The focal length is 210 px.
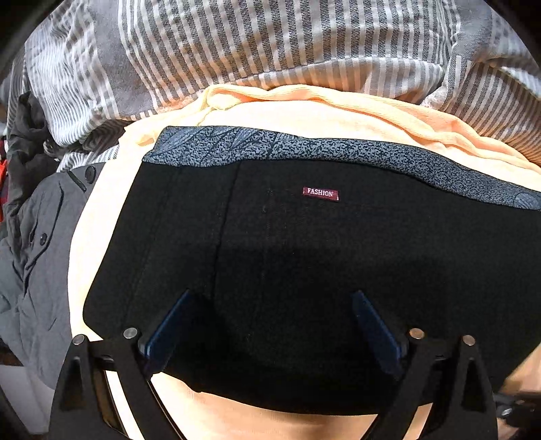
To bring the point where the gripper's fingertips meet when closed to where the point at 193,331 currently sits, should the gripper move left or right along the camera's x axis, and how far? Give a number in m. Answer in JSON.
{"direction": "left", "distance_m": 0.045}

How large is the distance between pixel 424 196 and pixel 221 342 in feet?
0.530

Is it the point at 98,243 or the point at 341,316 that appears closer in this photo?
the point at 341,316

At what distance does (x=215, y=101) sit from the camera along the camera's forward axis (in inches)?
7.02

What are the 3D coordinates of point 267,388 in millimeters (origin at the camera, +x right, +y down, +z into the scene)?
(-3, 85, 89)

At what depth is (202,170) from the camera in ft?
0.476

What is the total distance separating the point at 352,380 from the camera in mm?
84

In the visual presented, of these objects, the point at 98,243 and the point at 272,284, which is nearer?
the point at 272,284

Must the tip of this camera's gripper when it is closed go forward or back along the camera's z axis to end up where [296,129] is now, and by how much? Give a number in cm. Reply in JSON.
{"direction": "forward", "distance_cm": 3.0}

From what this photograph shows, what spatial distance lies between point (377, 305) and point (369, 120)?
0.158m

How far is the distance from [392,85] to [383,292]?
0.183 metres

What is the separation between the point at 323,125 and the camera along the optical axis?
16.0 centimetres

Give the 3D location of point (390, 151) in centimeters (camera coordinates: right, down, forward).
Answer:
(8.1, -5.4, 12.0)

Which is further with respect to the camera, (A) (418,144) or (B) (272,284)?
(A) (418,144)

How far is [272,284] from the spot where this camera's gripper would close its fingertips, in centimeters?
2.1

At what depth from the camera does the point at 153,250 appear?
0.126m

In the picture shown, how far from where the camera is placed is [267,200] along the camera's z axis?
125 millimetres

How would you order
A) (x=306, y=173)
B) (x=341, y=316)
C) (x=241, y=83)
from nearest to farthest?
(x=341, y=316) < (x=306, y=173) < (x=241, y=83)

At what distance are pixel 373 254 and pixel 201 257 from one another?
0.100m

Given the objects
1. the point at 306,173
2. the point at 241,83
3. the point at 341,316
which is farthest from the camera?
the point at 241,83

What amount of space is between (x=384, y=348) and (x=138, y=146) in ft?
0.887

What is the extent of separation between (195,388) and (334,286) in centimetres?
10.5

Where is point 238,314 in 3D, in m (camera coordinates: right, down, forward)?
(-0.018, 0.046, 0.106)

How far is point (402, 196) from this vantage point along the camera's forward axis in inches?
4.67

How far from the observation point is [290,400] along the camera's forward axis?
8.4 cm

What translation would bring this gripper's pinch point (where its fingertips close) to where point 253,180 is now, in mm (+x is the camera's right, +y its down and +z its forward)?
(-12, -67, 1)

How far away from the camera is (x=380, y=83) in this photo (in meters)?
0.140
